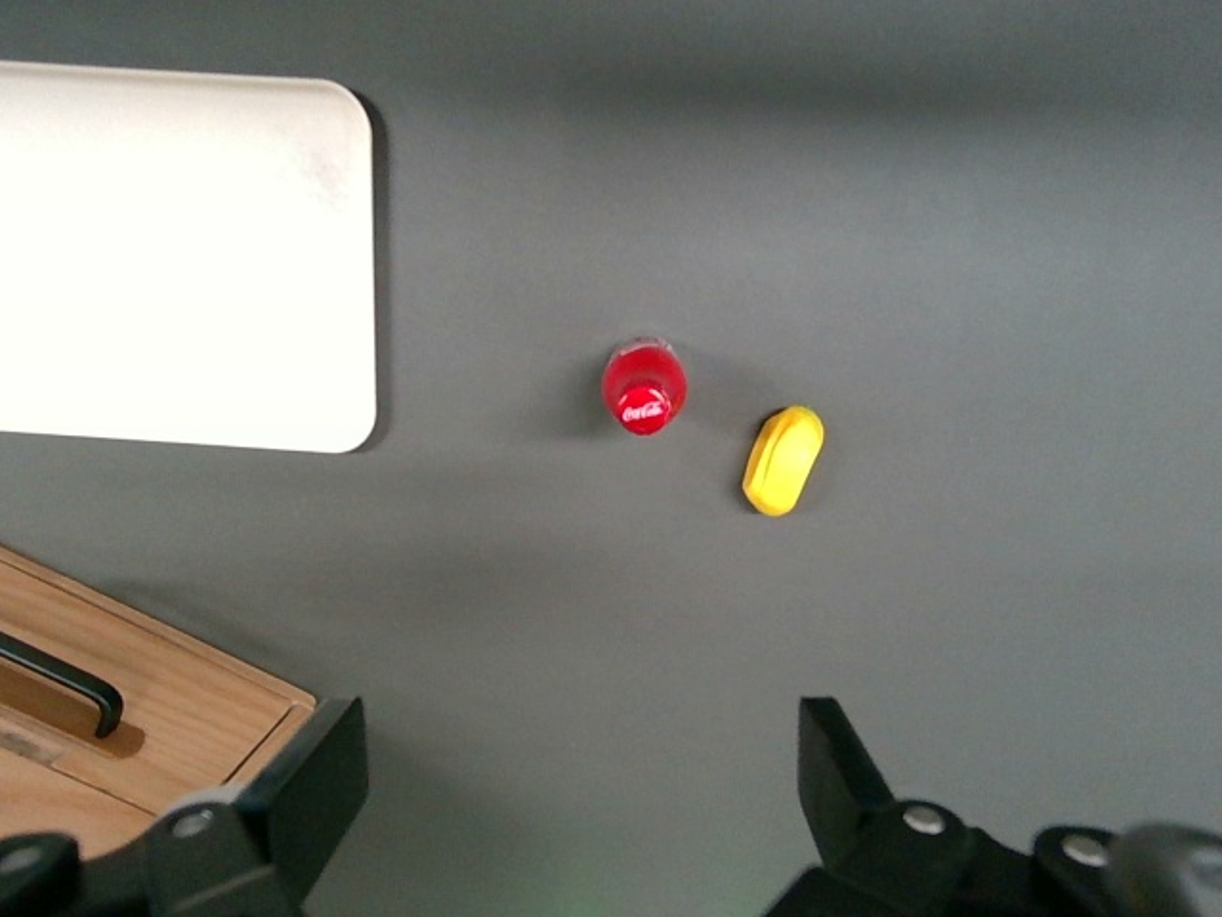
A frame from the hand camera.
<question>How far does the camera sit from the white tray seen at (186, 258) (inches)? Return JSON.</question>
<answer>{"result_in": 21.3}</answer>
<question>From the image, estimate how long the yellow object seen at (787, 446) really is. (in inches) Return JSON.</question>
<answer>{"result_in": 3.1}</answer>
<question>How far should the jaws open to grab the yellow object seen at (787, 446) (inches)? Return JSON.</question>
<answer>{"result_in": 1.8}</answer>
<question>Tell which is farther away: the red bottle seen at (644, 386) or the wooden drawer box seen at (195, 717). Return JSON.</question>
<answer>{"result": "wooden drawer box"}</answer>
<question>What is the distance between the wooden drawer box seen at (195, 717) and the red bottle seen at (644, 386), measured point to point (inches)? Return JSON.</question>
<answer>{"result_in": 17.0}</answer>
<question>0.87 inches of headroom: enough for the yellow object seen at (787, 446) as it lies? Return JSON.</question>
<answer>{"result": false}</answer>
